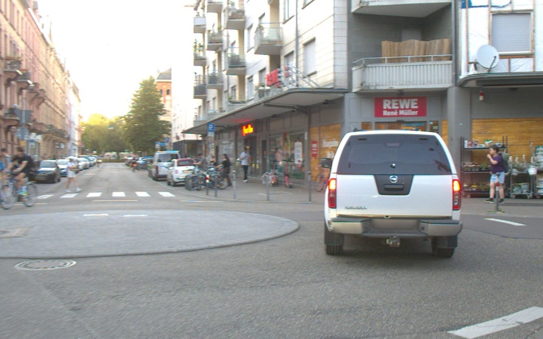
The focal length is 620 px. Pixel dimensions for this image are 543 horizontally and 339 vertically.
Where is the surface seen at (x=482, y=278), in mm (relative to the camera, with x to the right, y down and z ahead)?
(2536, 1242, 7604)

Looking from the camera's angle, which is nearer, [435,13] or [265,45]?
[435,13]

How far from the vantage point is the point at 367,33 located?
74.3 ft

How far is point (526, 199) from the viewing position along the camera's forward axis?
1874 centimetres

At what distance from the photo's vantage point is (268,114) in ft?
107

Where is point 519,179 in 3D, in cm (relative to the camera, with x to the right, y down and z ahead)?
(792, 31, 2020)

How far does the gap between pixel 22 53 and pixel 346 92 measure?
43.7 metres

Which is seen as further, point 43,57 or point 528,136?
point 43,57

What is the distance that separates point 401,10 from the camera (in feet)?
72.8

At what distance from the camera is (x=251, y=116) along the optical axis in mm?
34581

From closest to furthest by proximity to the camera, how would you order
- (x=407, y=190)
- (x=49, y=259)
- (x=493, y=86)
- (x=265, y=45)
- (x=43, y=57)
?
1. (x=407, y=190)
2. (x=49, y=259)
3. (x=493, y=86)
4. (x=265, y=45)
5. (x=43, y=57)

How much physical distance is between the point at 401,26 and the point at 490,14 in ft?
11.1

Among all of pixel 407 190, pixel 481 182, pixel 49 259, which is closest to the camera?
pixel 407 190

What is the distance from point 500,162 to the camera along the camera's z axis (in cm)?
1807

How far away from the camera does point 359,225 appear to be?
805cm

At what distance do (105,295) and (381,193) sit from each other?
3659mm

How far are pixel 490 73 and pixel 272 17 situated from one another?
1492 cm

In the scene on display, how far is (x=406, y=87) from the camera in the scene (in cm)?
2133

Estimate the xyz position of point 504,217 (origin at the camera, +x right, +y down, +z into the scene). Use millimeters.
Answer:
(5324, 1050, 14436)

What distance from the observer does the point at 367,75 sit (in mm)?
21562

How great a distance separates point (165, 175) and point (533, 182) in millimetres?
27397

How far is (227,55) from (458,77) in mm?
25745

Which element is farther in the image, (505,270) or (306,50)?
(306,50)
